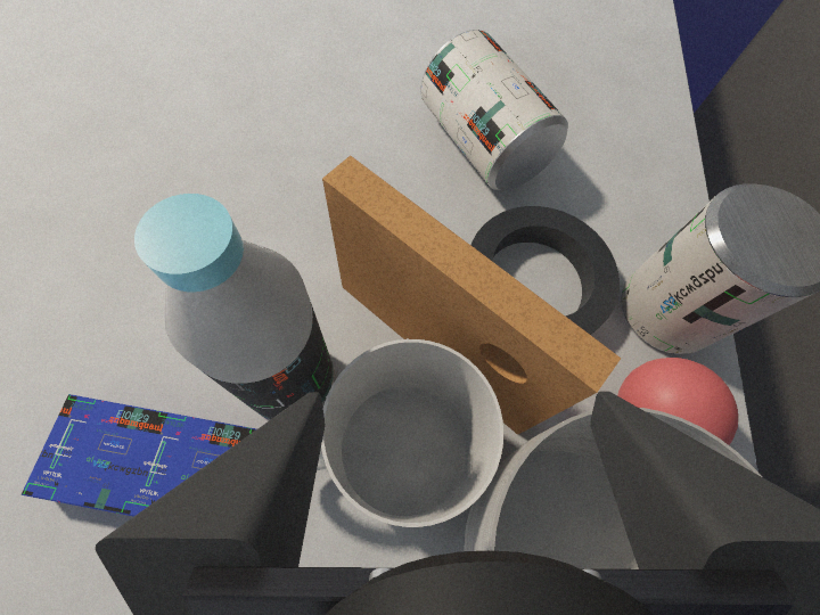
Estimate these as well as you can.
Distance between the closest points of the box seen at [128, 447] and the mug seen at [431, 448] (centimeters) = 1.6
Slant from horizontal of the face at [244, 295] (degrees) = 66
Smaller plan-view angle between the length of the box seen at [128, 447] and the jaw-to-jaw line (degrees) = 10
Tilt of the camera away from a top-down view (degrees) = 23
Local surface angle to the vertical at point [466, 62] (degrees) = 67
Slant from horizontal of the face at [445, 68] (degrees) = 46
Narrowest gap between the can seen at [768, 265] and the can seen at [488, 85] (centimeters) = 11.1
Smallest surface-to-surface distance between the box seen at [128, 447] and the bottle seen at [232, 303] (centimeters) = 0.8
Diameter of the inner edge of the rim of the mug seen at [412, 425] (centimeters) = 8.4
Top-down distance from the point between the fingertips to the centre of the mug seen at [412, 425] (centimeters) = 1.2
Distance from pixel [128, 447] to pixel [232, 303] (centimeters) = 17.1
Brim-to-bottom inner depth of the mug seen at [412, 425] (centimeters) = 9.2
